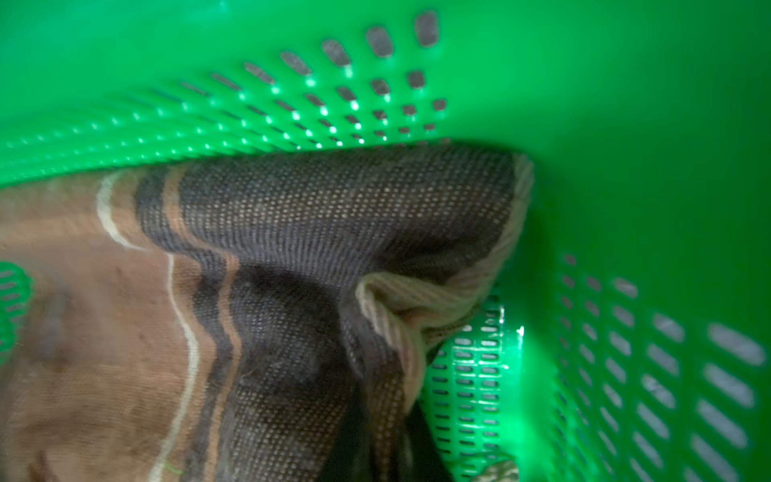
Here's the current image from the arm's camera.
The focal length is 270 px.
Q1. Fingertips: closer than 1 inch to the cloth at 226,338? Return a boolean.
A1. false

